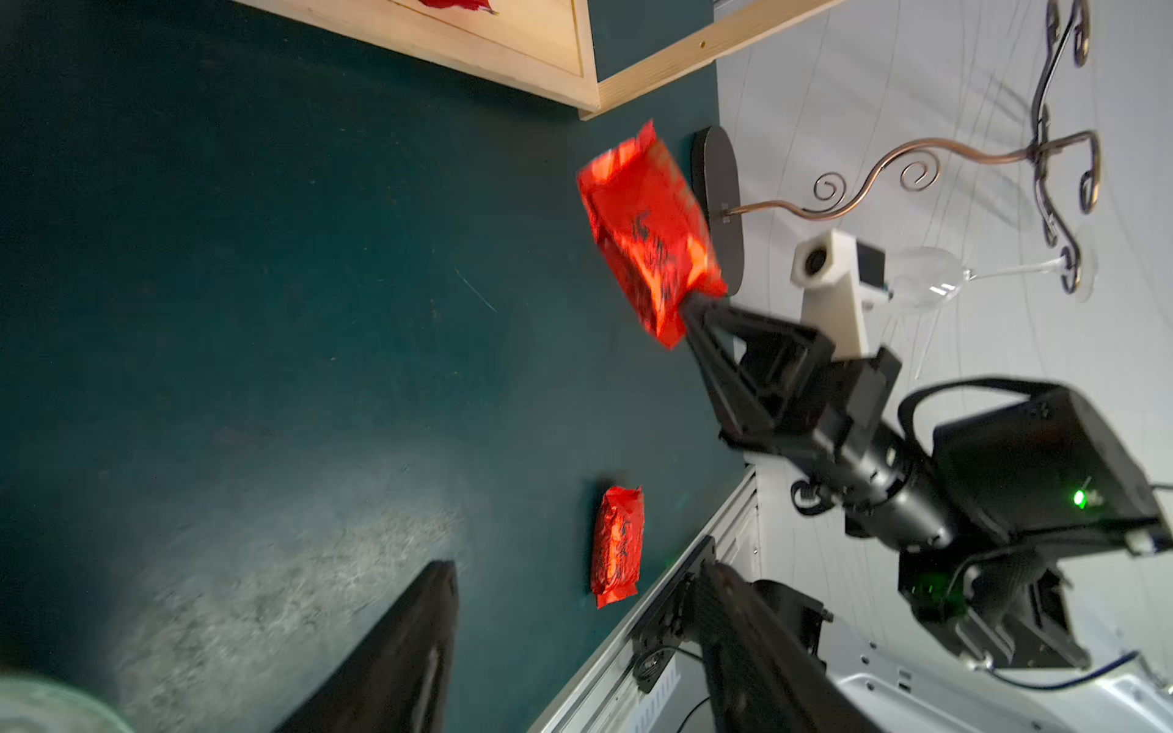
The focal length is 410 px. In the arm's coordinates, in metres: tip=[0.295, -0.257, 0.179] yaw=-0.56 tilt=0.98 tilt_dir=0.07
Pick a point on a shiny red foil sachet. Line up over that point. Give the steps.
Shiny red foil sachet: at (616, 553)
Going straight down, the gripper lands at: (317, 476)
Error right in the image ~ 0.223 m
Error up in the image ~ -0.099 m
Image right, in the arm's axes = (cos(yaw), sin(yaw)) = (cos(-0.56), sin(-0.56)) = (0.847, -0.531)
Image up, in the arm's axes = (-sin(yaw), cos(yaw)) = (0.531, 0.847)
Move = error right * image right + error up * image up = 0.223 * (0.847, -0.531) + (-0.099) * (0.531, 0.847) = (0.136, -0.202) m
New position = tip + move = (0.295, -0.257) + (0.136, -0.202) = (0.431, -0.459) m
Length of the move = sqrt(0.136**2 + (-0.202)**2) = 0.244 m
Lined up before the move (within 0.02 m)? 0.244 >= 0.02, so no
